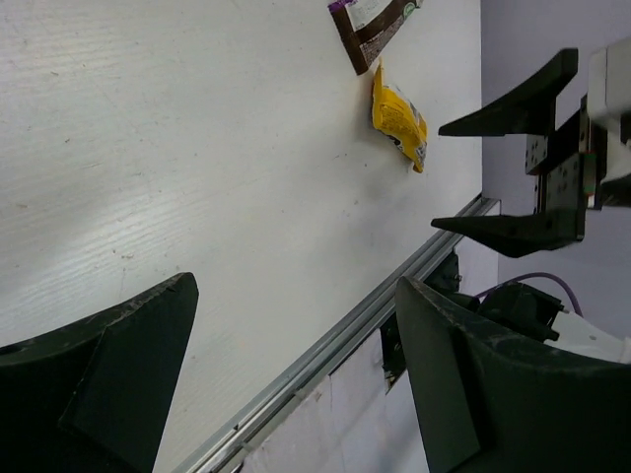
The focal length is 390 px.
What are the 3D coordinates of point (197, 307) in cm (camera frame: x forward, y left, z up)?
(26.0, 7.4, -4.5)

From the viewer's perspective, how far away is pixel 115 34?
7.77 inches

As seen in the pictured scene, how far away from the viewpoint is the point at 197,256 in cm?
25.4

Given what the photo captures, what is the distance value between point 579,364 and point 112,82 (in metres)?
0.225

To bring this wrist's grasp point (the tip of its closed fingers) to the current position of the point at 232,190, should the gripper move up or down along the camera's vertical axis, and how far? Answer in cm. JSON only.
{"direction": "up", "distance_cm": 5.1}

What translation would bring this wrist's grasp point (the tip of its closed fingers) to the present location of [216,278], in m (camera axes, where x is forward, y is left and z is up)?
(0.118, 0.058, -0.010)

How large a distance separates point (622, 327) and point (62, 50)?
82.1 centimetres

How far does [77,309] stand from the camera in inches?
8.03

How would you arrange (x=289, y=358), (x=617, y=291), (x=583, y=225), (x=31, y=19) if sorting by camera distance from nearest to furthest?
(x=31, y=19)
(x=583, y=225)
(x=289, y=358)
(x=617, y=291)

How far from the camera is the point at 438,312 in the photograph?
10.2cm

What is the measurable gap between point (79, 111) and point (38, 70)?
2.3 centimetres

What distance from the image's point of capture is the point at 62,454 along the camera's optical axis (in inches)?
2.92

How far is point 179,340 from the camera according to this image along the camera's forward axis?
133mm

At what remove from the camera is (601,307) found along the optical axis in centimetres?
64.9

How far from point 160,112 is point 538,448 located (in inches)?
8.94

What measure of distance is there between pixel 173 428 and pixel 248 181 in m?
0.177

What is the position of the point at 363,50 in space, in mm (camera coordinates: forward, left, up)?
(334, -48, 165)

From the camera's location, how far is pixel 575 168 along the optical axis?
255mm

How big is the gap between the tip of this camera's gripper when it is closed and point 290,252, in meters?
0.169

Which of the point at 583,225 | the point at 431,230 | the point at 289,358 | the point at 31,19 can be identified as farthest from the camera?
the point at 431,230

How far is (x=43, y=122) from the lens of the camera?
0.592 ft

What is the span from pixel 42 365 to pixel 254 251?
224mm

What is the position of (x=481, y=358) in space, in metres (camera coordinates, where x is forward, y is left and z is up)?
(0.075, -0.034, -0.023)

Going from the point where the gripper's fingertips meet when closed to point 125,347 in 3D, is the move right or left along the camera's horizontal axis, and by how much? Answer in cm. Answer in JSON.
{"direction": "left", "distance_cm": 4.0}

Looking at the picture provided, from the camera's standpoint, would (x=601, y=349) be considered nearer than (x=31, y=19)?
No

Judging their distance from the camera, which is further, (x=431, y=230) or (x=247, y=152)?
(x=431, y=230)

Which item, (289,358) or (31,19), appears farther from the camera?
(289,358)
